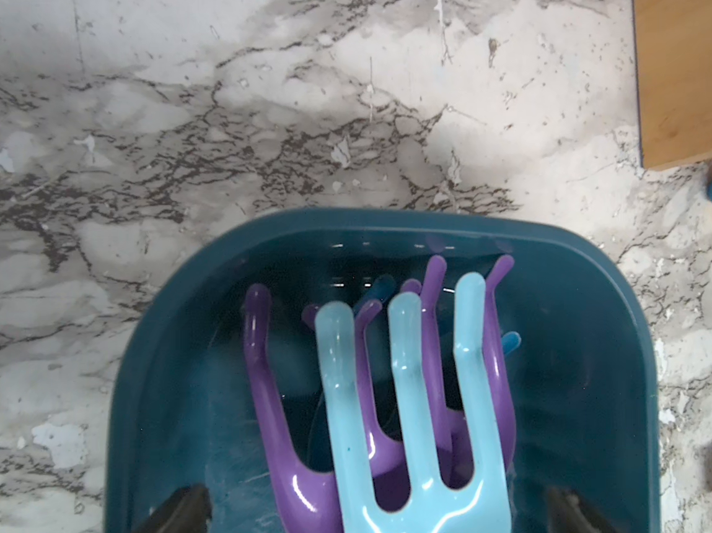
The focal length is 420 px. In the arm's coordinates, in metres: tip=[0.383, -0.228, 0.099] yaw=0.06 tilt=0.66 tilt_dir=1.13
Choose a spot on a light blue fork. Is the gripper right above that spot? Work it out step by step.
Light blue fork: at (416, 473)
Where the gripper would land: (347, 476)
Gap right in the image ≈ 0.020 m
Gap up in the image ≈ -0.001 m
Image right, in the arm's axes = (cos(yaw), sin(yaw)) = (cos(0.06), sin(0.06)) = (0.998, 0.060)
Image up, in the arm's axes = (-sin(yaw), cos(yaw)) = (-0.060, 0.998)
Move = gap right × image right + gap up × image up = 0.020 × (0.998, 0.060) + (-0.001) × (-0.060, 0.998) = (0.020, 0.000) m
Goal = tip + move = (0.383, -0.228) + (0.020, 0.000) = (0.403, -0.228) m
Length of the move = √(0.020² + 0.000²) = 0.02000 m
Lined up (within 0.02 m)? 0.02000 ≥ 0.02, so no
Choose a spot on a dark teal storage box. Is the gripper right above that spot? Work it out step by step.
Dark teal storage box: at (602, 384)
Where the gripper would land: (347, 476)
Gap right in the image ≈ 0.104 m
Gap up in the image ≈ 0.017 m
Image right, in the arm's axes = (cos(yaw), sin(yaw)) = (cos(0.06), sin(0.06)) = (0.998, 0.060)
Image up, in the arm's axes = (-sin(yaw), cos(yaw)) = (-0.060, 0.998)
Move = gap right × image right + gap up × image up = 0.104 × (0.998, 0.060) + 0.017 × (-0.060, 0.998) = (0.103, 0.023) m
Goal = tip + move = (0.383, -0.228) + (0.103, 0.023) = (0.486, -0.205) m
Length of the move = √(0.103² + 0.023²) = 0.106 m
Lined up (within 0.02 m)? 0.106 ≥ 0.02, so no
